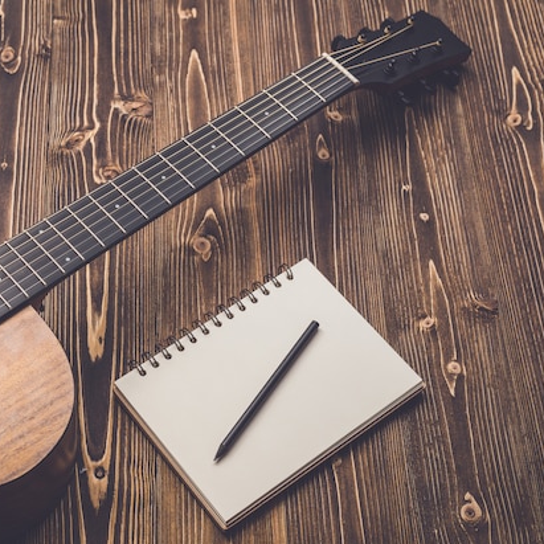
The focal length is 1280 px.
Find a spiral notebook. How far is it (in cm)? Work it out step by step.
Position in the image: (289, 413)
Edge pixels: (154, 442), (379, 336)
Size in the image = sqrt((379 - 154)^2 + (442 - 336)^2) = 249 px
Physical size: about 22.4 cm
Distance = focal length * physical size / size in the image = 1280 * 22.4 / 249 = 115.1 cm
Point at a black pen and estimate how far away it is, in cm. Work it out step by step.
Position in the image: (266, 389)
Edge pixels: (215, 461), (317, 322)
Size in the image = sqrt((317 - 215)^2 + (461 - 322)^2) = 172 px
Physical size: about 15.4 cm
Distance = focal length * physical size / size in the image = 1280 * 15.4 / 172 = 114.6 cm
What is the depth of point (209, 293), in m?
1.228
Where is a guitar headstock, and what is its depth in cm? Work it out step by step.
Position in the image: (403, 54)
Edge pixels: (334, 57), (470, 50)
Size in the image = sqrt((470 - 334)^2 + (57 - 50)^2) = 136 px
Physical size: about 13.6 cm
Distance = focal length * physical size / size in the image = 1280 * 13.6 / 136 = 128.0 cm
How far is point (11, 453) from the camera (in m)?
1.026
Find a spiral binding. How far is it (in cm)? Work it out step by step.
Position in the image: (209, 317)
Edge pixels: (130, 368), (291, 269)
Size in the image = sqrt((291 - 130)^2 + (368 - 269)^2) = 189 px
Physical size: about 17.6 cm
Distance = focal length * physical size / size in the image = 1280 * 17.6 / 189 = 119.2 cm
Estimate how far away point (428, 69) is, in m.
1.285
